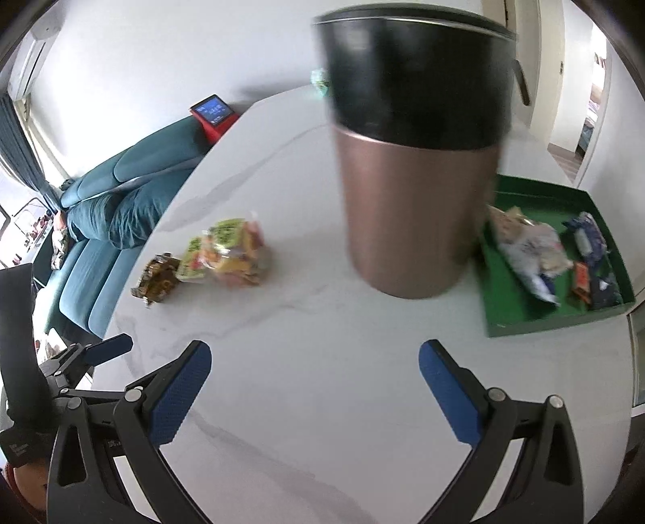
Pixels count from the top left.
From this vantage point, how far off is the pale crinkled bag at pixel x=528, y=250? (Use "n/a" if it's out of view.) It's 20.4 cm away.
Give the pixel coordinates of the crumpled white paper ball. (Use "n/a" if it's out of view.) n/a
closer to camera: the point at x=462, y=426 or the point at x=399, y=204? Pretty sure it's the point at x=462, y=426.
Point to the black lid, then give the depth in centimetres. (Use "n/a" if it's out of view.) x=418, y=84, 8.7 cm
How far is the green tray from me, looking through this camera? (Use "n/a" if it's out of view.) Its depth is about 19.8 cm.
How far away from the viewer does the point at x=306, y=93 sit? 64.7 cm.
